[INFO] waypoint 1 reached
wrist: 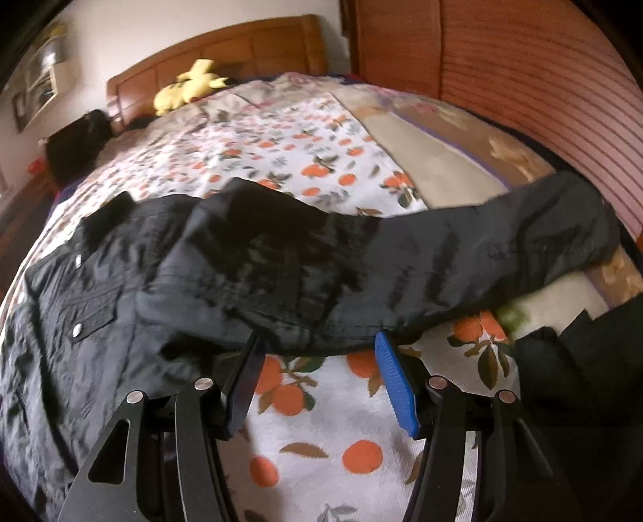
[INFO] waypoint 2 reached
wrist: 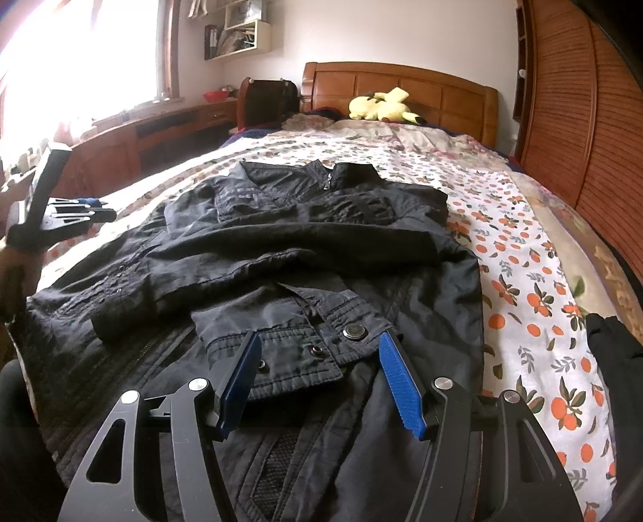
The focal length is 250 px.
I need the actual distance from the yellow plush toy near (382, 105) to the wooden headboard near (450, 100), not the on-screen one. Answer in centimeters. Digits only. 53.2
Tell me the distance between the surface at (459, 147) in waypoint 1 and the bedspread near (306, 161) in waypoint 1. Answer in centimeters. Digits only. 21.5
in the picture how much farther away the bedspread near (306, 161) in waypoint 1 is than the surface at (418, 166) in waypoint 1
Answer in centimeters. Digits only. 8.1
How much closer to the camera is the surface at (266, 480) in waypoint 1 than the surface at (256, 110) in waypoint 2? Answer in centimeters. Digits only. 109.1
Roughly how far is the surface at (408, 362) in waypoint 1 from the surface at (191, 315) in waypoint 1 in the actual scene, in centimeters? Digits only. 12.6
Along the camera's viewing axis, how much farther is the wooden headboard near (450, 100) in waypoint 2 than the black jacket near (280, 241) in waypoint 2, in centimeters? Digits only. 99.9
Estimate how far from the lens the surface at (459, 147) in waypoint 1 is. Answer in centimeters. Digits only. 25.7
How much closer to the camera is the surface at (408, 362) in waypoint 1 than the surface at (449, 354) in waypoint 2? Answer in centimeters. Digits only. 8.1
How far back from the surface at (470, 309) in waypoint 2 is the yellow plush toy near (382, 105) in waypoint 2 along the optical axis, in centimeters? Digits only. 111.6
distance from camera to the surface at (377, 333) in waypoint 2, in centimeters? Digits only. 17.2
